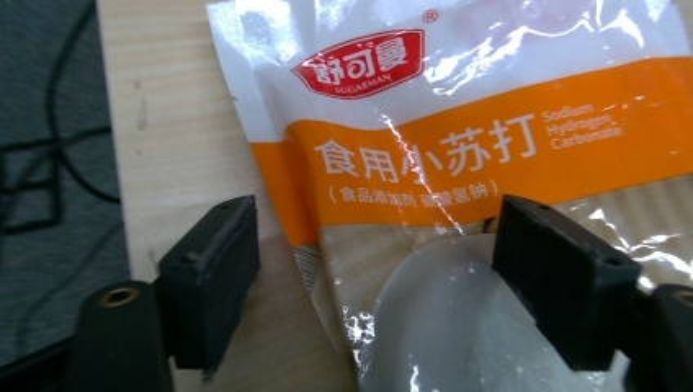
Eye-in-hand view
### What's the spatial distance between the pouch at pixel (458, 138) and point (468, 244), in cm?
3.5cm.

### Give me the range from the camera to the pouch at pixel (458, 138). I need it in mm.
113mm.

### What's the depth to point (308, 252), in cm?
9.7cm.

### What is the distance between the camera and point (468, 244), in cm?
10.1cm.

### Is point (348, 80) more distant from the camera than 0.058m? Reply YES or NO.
YES.

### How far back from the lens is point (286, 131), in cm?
11.1cm.

